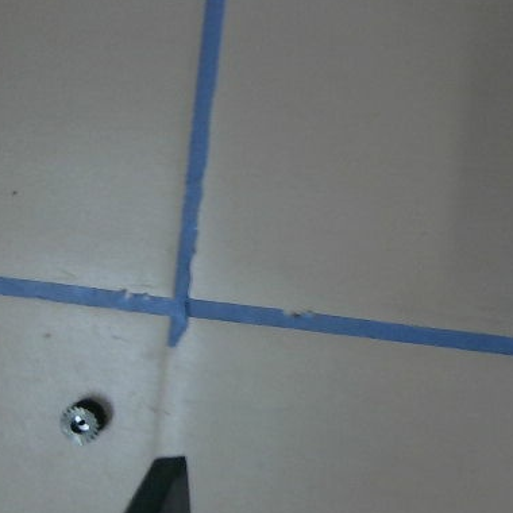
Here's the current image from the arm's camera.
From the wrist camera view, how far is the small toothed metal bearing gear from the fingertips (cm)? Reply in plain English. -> Around 23.7 cm, I'd say.
